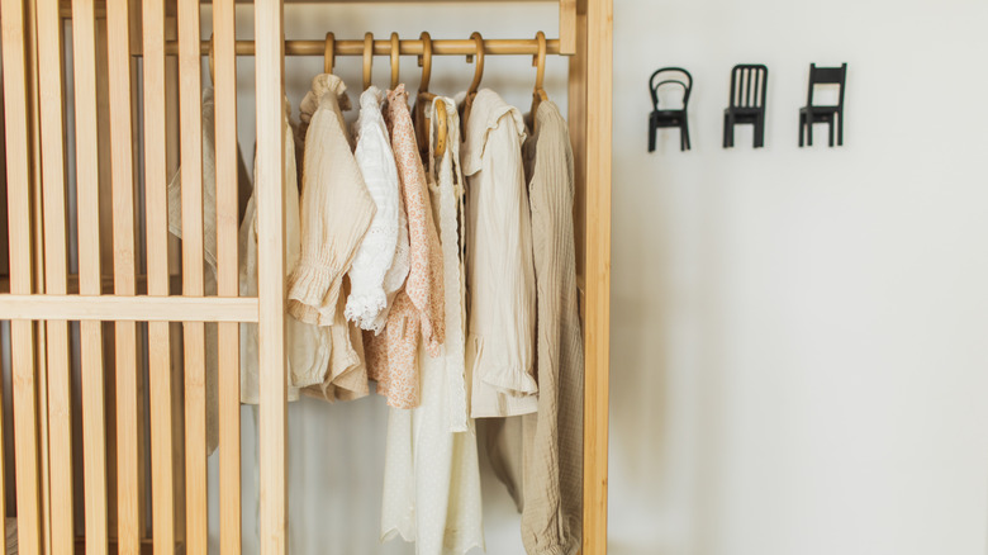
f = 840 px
Question: Any idea how far the garment sleeve near <509, 271> is from the cream blouse near <498, 261>?
Answer: 0.7 inches

Question: What does the garment sleeve near <509, 271> measure lengthwise?
Answer: 12.8 inches

Question: How long is the lace trim near <450, 260> please?
Answer: 15.7 inches

Question: the lace trim near <450, 260> how wide
Answer: 0.7 inches

